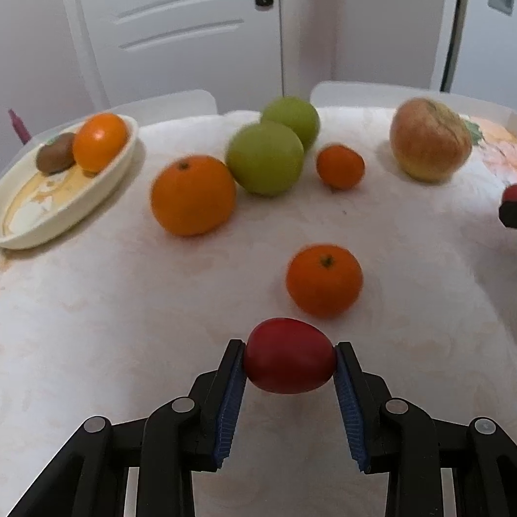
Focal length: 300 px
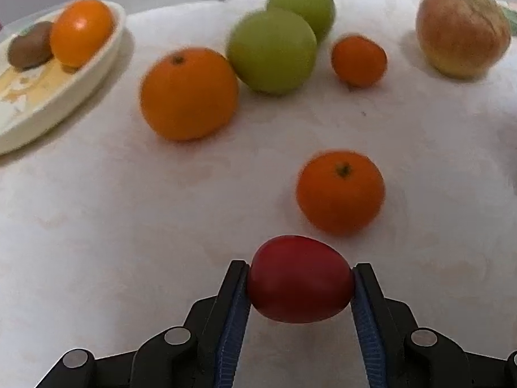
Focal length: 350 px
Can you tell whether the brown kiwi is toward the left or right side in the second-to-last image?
left
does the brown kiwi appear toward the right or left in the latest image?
left
